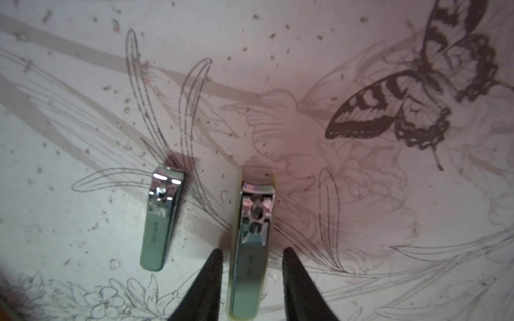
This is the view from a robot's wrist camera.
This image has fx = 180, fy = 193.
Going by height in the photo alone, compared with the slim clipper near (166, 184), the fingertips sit lower.
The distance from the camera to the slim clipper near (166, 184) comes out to 3.1 inches.
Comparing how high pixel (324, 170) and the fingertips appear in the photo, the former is higher.
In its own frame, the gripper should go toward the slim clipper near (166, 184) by 1.5 inches to the left and 1.7 inches up.
